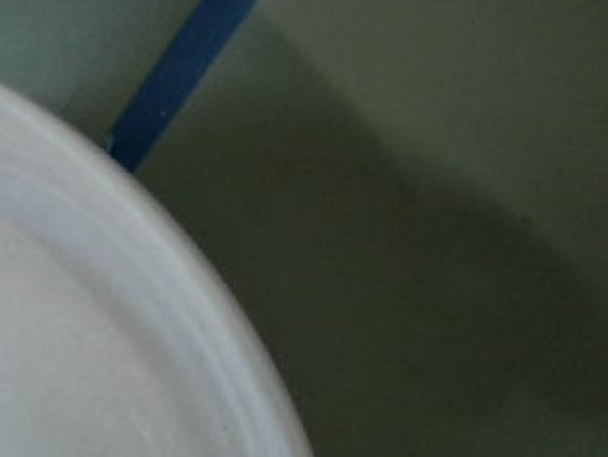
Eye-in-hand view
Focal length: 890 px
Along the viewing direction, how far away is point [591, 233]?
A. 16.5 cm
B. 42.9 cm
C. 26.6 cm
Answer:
A
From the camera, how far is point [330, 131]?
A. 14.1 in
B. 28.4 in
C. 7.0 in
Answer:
C
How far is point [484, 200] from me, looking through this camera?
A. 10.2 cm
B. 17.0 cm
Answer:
B
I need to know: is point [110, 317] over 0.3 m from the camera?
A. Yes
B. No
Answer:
B
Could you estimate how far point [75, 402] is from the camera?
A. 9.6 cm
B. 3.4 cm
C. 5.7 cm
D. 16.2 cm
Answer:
D
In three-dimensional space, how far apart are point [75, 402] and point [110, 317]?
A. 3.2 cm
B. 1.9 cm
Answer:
B
